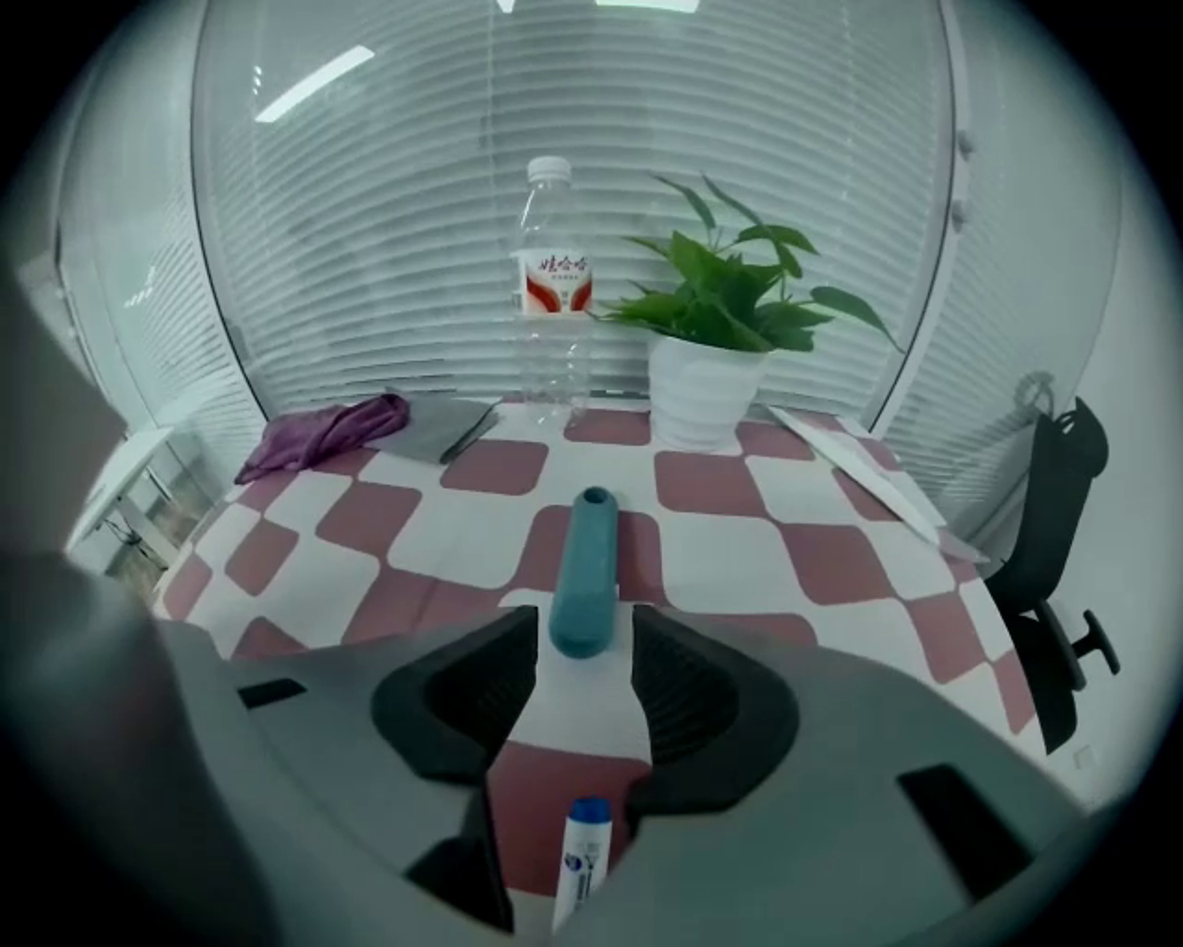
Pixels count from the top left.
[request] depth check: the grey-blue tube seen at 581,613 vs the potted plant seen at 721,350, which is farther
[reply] potted plant
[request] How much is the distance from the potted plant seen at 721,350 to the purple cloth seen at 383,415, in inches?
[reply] 13.1
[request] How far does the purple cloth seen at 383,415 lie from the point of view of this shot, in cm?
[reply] 26.7
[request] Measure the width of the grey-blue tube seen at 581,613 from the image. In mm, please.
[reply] 28
